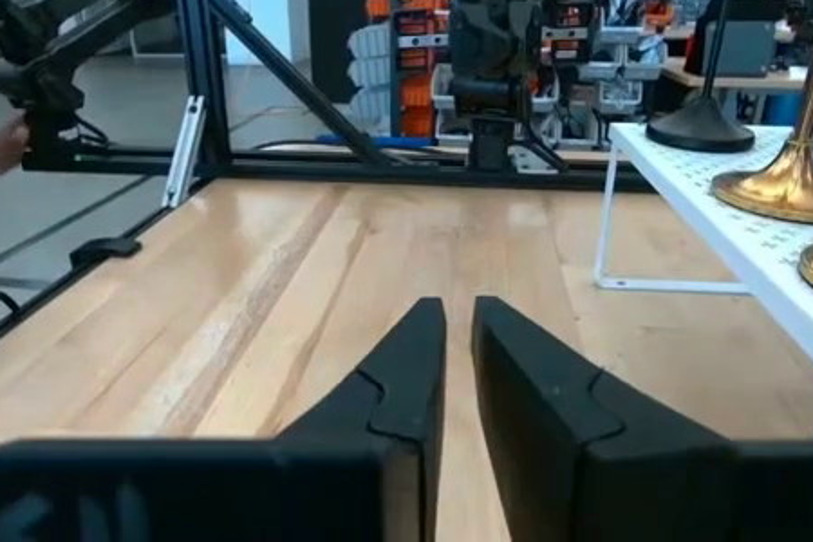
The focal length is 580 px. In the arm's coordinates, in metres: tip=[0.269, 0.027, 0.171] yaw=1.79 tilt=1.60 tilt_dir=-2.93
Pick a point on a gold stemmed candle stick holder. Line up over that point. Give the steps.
Gold stemmed candle stick holder: at (784, 192)
Going straight down, the gripper lands: below the image
Error right in the image ≈ 0.170 m
Error up in the image ≈ 0.163 m
Image right, in the arm's axes = (cos(yaw), sin(yaw)) = (cos(1.79), sin(1.79)) = (-0.217, 0.976)
Image up, in the arm's axes = (-sin(yaw), cos(yaw)) = (-0.976, -0.217)
Move = error right × image right + error up × image up = 0.170 × (-0.217, 0.976) + 0.163 × (-0.976, -0.217) = (-0.196, 0.131) m
Goal = tip + move = (0.269, 0.027) + (-0.196, 0.131) = (0.073, 0.158) m
Distance to move = √((-0.196)² + 0.131²) = 0.236 m
Lined up to begin with (within 0.02 m)? 0.236 ≥ 0.02, so no
